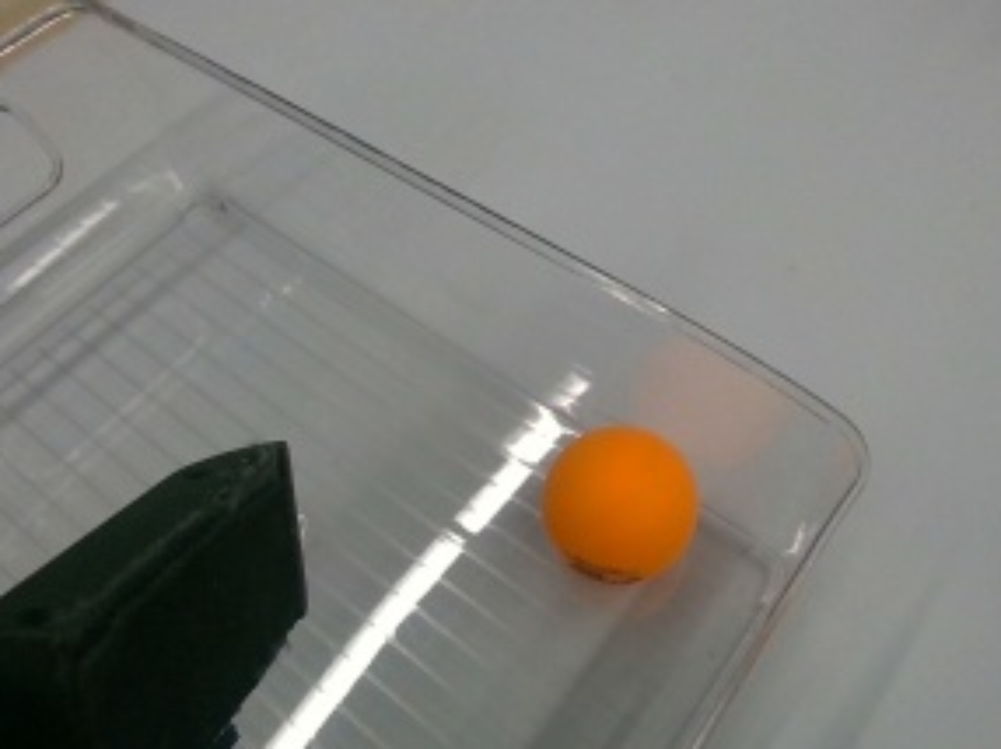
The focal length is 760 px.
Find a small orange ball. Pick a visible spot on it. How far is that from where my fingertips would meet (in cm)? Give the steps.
Where the fingertips would meet: pixel (670, 471), depth ≈ 11.4 cm
Small orange ball: pixel (617, 484), depth ≈ 18.5 cm
Ahead = object depth - fingertip depth = 18.5 - 11.4 = 7.1 cm
Right of the fingertips ≈ -0.7 cm
Down from the fingertips ≈ 0.8 cm
Distance = sqrt(ahead^2 + right^2 + down^2) = sqrt(7.1^2 + (-0.7)^2 + 0.8^2) = 7.2 cm
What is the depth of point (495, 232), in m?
0.279
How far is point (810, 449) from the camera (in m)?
0.237
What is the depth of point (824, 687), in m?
0.205
